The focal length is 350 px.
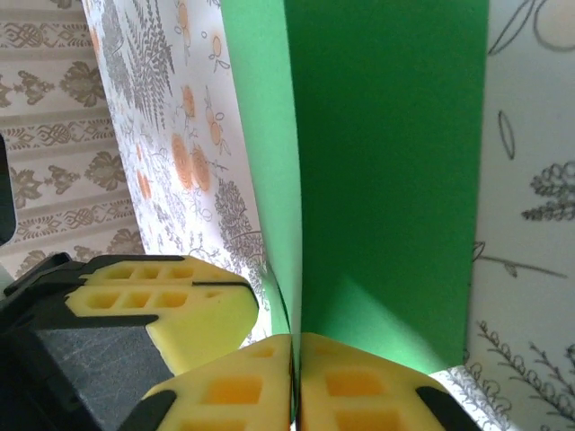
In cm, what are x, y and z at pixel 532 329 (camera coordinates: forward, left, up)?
(6.6, -4.6, -2.2)

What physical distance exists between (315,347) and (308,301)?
0.01 meters

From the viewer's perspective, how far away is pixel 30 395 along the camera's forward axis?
0.12 m

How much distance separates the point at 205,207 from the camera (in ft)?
0.75

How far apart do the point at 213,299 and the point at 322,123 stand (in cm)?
8.0

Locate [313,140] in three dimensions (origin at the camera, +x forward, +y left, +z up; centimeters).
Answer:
(6.9, -0.4, 1.5)

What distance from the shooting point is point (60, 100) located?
52.9cm

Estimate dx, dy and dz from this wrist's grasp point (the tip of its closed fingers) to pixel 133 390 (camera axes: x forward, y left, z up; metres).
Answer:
(0.019, 0.052, -0.021)

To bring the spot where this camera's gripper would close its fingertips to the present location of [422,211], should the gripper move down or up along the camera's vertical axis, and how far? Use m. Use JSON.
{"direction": "up", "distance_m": 0.036}

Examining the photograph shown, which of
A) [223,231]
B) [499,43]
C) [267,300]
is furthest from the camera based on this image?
[223,231]

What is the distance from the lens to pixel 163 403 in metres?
0.06

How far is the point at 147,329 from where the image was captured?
106mm

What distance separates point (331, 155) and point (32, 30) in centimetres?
61.7

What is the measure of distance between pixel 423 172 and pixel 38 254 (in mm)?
661

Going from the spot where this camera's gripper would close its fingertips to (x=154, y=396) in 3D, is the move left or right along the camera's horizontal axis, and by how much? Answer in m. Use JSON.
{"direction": "left", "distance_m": 0.025}

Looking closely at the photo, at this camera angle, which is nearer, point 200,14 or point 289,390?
point 289,390

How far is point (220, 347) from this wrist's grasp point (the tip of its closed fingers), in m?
0.04

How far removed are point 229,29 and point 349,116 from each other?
8.9 cm

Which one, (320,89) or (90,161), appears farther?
(90,161)

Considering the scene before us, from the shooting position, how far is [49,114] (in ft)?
1.73

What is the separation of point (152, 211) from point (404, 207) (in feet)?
1.29

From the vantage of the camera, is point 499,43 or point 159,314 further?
point 159,314

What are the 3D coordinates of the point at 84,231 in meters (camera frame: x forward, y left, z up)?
(0.590, 0.348, -0.027)

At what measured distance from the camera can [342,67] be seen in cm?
6.3

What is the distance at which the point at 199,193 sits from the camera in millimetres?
232

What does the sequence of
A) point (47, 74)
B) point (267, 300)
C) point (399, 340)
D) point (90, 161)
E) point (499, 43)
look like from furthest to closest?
point (90, 161), point (47, 74), point (267, 300), point (399, 340), point (499, 43)

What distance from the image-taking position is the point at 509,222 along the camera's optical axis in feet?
0.21
